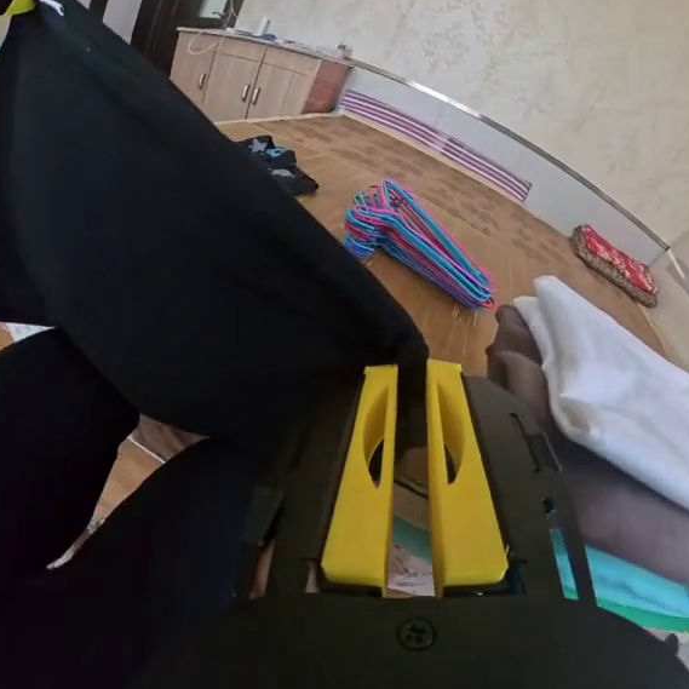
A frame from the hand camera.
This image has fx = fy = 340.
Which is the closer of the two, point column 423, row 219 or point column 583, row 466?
point column 583, row 466
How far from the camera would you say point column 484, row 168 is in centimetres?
about 196.4 centimetres
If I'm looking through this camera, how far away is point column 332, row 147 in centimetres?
about 141.5 centimetres
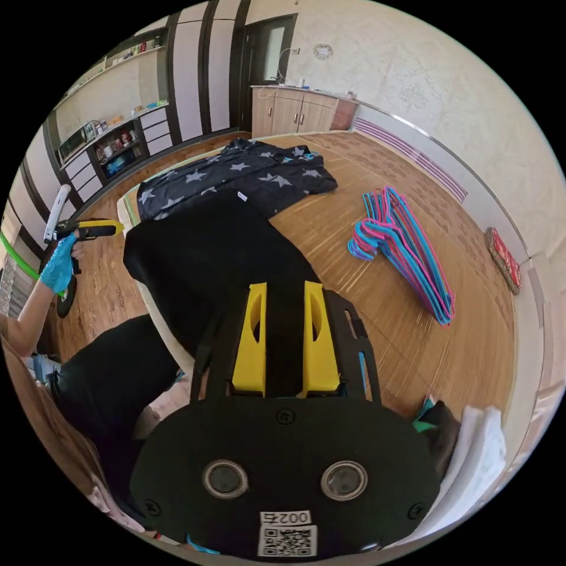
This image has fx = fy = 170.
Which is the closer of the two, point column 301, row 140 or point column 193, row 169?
point column 193, row 169
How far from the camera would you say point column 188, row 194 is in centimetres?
about 47.7 centimetres
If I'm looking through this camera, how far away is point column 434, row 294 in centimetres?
about 31.9 centimetres
